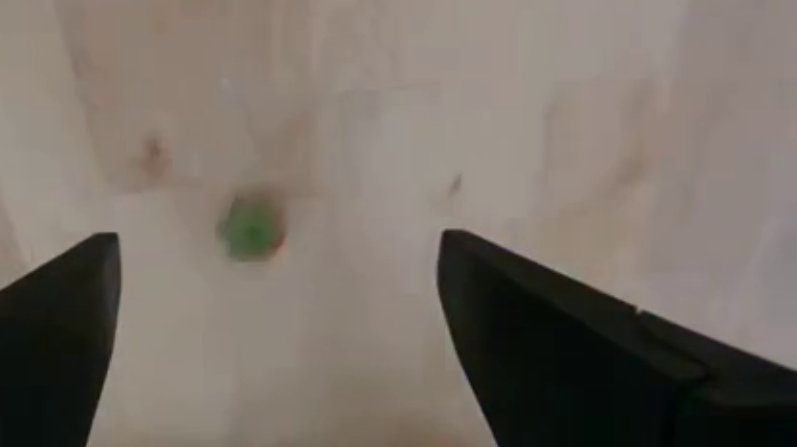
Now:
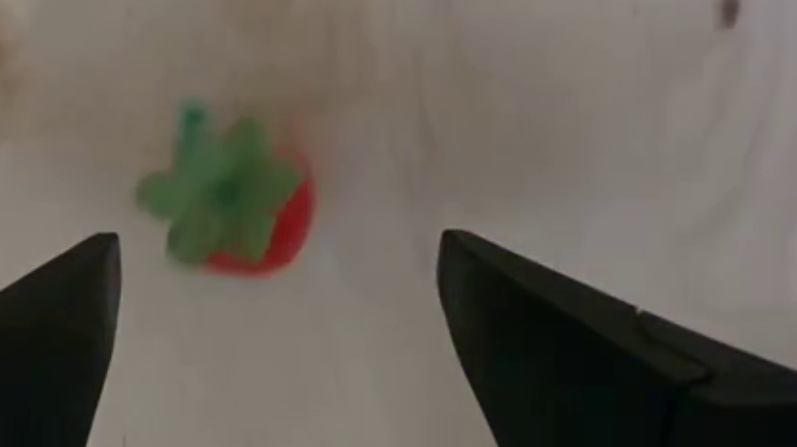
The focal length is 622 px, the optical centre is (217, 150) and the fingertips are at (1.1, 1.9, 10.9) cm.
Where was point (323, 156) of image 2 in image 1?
[293, 221]
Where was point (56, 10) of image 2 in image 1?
[191, 146]
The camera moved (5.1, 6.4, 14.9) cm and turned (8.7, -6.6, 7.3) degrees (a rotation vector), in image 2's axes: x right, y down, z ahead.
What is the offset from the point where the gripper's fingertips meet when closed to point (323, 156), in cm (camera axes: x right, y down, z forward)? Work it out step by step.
Match in image 1: (293, 221)
Lens distortion: small
Corrected for the turn = (293, 221) rotated by (-8.7, 6.6, -7.3) degrees = (385, 306)
Shift in y = 306 - 156 = 150 px
Pixels from centre = 306 - 150 = 156 px
Depth = (focal length · move down - pixels from centre · move ahead) / shift = (622 · 6.4 - 156 · 14.9) / 150 = (3980.8 - 2324.4) / 150 = 1656.4 / 150 = 11.0 cm
Right of the camera = (x - centre x) · depth / focal length = (323 - 217) · 11.0 / 622 = 1.9 cm
Down from the camera = (y - centre y) · depth / focal length = (156 - 150) · 11.0 / 622 = 0.1 cm
From the fingertips = (right, down, depth) - fingertips = (1.9, 0.1, 11.0) - (1.1, 1.9, 10.9) = (0.8, -1.8, 0.1) cm
Would closing now pinch that exact spot? maybe
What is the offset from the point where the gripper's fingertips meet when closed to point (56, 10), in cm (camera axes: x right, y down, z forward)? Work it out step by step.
Match in image 1: (191, 146)
Lens distortion: small
Corrected for the turn = (191, 146) rotated by (-8.7, 6.6, -7.3) degrees = (269, 240)
Shift in y = 240 - 10 = 230 px
Pixels from centre = 240 - 150 = 90 px
Depth = (focal length · move down - pixels from centre · move ahead) / shift = (622 · 6.4 - 90 · 14.9) / 230 = (3980.8 - 1341) / 230 = 2639.8 / 230 = 11.5 cm
Right of the camera = (x - centre x) · depth / focal length = (56 - 217) · 11.5 / 622 = -3.0 cm
Down from the camera = (y - centre y) · depth / focal length = (10 - 150) · 11.5 / 622 = -2.6 cm
From the fingertips = (right, down, depth) - fingertips = (-3.0, -2.6, 11.5) - (1.1, 1.9, 10.9) = (-4.1, -4.5, 0.6) cm
Would closing now pinch that exact spot? no
